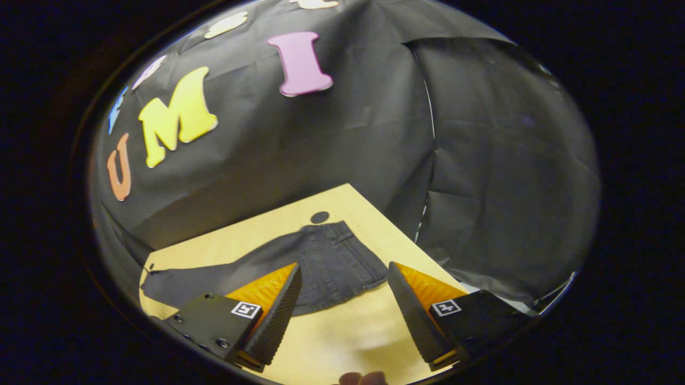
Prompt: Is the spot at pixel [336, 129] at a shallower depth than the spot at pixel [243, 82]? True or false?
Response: False.

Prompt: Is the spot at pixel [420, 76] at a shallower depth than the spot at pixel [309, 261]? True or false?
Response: False.

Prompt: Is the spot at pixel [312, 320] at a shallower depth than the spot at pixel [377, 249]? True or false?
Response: True.

